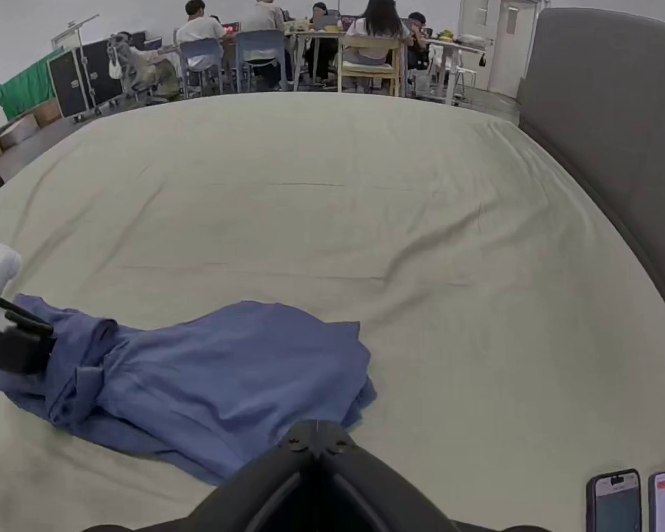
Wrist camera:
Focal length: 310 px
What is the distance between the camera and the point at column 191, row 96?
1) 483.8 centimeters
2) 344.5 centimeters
2
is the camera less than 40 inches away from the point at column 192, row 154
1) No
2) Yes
2
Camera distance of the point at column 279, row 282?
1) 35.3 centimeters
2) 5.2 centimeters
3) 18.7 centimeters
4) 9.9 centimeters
1
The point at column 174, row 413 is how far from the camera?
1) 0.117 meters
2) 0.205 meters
2
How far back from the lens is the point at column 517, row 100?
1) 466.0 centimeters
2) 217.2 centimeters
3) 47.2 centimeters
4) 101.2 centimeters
1
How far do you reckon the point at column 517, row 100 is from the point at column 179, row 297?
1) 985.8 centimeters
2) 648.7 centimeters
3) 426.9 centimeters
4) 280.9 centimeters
2
